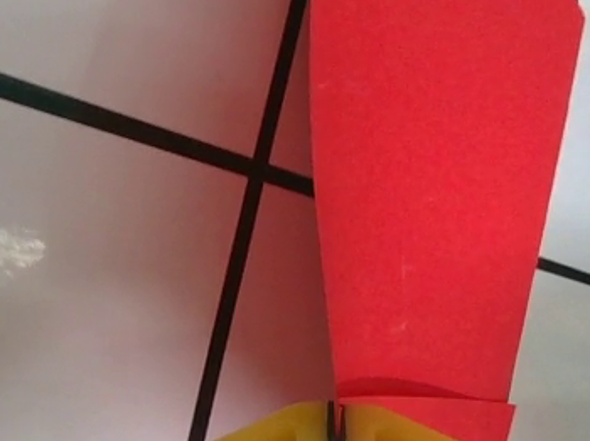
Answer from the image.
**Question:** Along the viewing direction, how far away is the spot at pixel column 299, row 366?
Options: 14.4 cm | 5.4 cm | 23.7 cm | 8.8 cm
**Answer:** 14.4 cm

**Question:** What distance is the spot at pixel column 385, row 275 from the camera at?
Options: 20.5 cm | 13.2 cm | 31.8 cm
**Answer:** 13.2 cm

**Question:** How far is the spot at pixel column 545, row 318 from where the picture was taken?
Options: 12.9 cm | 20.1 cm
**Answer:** 20.1 cm

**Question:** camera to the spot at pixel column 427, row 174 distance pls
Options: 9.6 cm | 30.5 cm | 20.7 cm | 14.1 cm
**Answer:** 14.1 cm

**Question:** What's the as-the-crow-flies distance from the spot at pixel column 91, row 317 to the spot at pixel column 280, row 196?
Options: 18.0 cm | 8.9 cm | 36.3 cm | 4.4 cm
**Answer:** 4.4 cm

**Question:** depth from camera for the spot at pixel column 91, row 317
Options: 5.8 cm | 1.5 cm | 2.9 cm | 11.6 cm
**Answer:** 11.6 cm

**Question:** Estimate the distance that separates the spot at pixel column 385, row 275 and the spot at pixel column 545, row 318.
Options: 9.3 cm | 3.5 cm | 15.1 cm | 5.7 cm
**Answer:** 9.3 cm

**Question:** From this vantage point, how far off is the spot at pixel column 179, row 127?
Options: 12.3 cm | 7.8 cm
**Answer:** 12.3 cm

